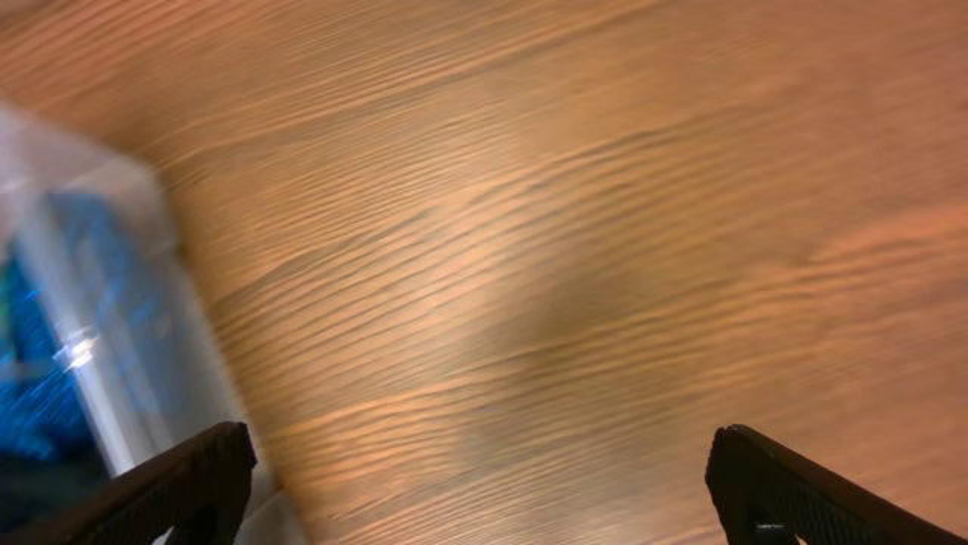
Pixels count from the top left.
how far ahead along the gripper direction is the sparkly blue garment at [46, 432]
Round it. 17cm.
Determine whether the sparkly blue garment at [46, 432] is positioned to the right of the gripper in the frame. No.
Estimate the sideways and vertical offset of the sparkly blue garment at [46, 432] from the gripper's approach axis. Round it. Left by 28cm / down by 15cm.
